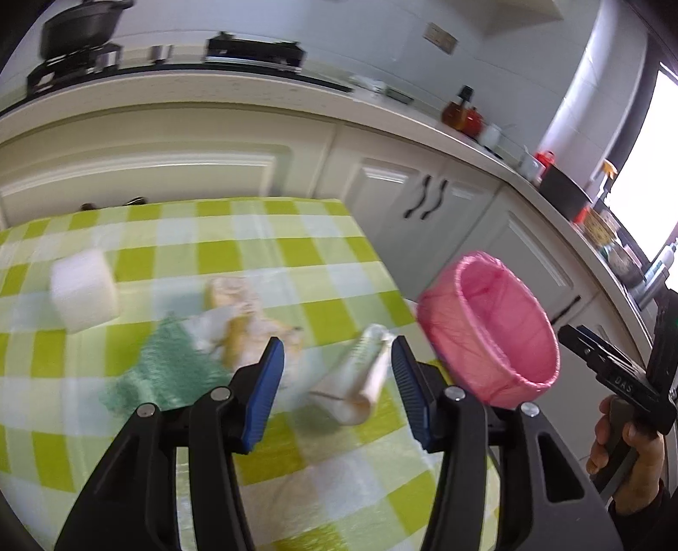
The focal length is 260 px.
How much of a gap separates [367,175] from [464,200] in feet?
1.180

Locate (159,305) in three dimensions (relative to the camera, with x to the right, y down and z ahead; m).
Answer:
(-0.189, 0.031, 0.232)

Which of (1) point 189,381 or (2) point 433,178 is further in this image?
(2) point 433,178

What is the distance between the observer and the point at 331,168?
0.448 m

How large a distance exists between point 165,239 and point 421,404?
344mm

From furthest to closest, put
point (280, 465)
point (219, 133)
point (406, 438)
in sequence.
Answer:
point (219, 133) → point (406, 438) → point (280, 465)

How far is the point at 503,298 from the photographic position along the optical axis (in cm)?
41.9

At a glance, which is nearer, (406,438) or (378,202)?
(406,438)

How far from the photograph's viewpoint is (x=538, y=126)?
0.662 metres

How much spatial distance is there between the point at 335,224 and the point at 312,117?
182mm

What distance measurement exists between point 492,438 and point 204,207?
1.376ft

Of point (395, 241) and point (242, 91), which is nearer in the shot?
point (242, 91)

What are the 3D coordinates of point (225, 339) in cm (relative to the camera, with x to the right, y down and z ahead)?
(-9.1, 5.2, 19.6)

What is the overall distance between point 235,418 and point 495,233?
0.865 metres

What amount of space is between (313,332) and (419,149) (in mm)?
423

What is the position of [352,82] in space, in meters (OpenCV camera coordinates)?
(0.045, -0.628, 0.694)

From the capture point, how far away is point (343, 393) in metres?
0.222

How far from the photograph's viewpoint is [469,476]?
1.70 inches

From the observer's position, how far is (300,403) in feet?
0.731

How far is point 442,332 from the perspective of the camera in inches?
12.51

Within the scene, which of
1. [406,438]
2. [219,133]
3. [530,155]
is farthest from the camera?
[530,155]

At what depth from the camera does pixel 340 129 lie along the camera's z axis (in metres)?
0.391

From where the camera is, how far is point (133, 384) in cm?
15.3
